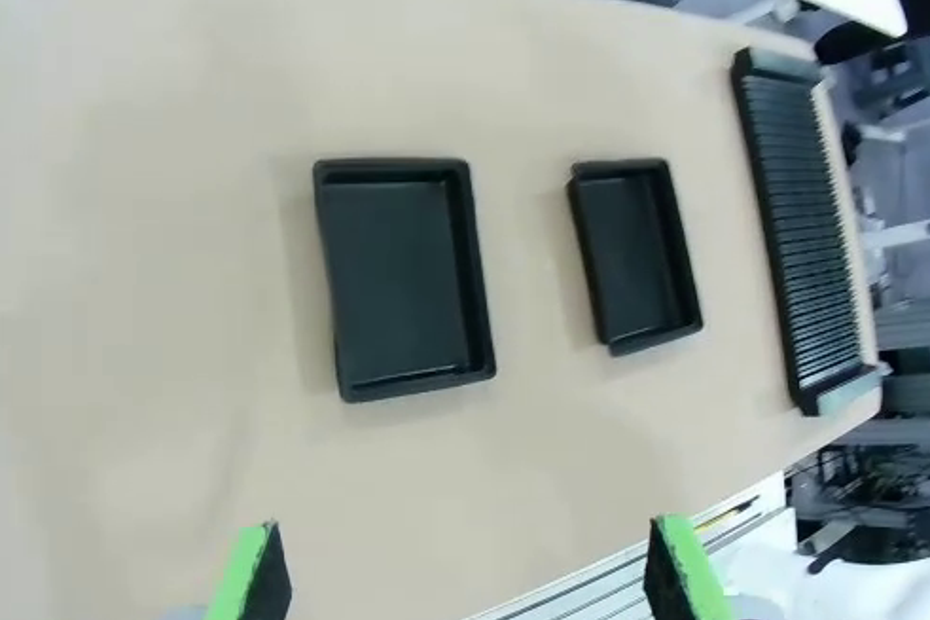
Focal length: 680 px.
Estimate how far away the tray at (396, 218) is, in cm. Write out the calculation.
Actual span ≈ 12.7 cm
Edges: (331, 282), (479, 264)
Span in pixels = √((479 − 331)² + (282 − 264)²) = 149 px
Distance from the camera = focal length × actual span / span in pixels = 680 × 12.7 / 149 = 58.0 cm
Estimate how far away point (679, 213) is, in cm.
70.1
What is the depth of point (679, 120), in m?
0.76
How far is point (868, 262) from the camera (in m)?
2.21
